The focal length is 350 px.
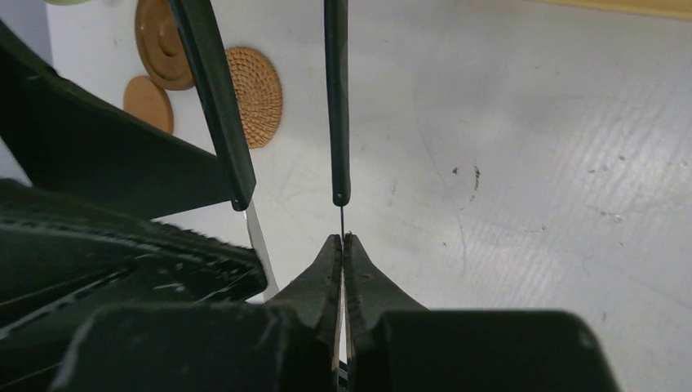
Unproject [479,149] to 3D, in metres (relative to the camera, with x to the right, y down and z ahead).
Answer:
(0.095, -0.036, 0.253)

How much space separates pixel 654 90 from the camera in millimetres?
199

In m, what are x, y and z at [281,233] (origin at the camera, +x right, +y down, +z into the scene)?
(-0.068, 0.036, 0.368)

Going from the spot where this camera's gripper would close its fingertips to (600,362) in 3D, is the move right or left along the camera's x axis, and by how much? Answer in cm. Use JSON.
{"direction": "right", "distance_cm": 2.3}

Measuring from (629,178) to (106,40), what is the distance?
0.553 m

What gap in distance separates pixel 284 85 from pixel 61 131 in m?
0.211

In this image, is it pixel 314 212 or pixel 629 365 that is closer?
pixel 629 365

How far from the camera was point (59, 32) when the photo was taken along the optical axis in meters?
0.482

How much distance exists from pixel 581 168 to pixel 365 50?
175 mm

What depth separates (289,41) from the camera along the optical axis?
1.009 feet

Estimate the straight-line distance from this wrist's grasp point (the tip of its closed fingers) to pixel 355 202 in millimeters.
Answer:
166

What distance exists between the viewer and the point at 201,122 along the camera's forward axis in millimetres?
387

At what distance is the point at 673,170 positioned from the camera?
20.3 centimetres

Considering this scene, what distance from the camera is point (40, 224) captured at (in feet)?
0.244

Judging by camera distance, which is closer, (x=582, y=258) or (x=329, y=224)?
(x=582, y=258)

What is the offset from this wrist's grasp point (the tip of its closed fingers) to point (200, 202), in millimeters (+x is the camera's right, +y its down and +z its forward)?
(-66, -16, 13)

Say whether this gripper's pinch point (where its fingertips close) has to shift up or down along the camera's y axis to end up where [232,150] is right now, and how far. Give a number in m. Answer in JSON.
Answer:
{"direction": "up", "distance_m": 0.034}

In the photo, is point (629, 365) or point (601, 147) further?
point (629, 365)

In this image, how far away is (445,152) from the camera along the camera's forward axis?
0.869 feet

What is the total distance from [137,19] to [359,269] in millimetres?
423

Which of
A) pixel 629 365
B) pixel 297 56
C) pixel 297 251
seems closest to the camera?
pixel 629 365

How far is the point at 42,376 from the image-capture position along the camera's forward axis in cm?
8.5

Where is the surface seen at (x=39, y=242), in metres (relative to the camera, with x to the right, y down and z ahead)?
(-0.067, 0.009, 0.076)

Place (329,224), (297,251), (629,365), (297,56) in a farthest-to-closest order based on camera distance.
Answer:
(297,251), (329,224), (297,56), (629,365)

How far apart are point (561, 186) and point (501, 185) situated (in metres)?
0.037

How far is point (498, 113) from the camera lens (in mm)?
241

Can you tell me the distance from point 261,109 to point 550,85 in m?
0.238
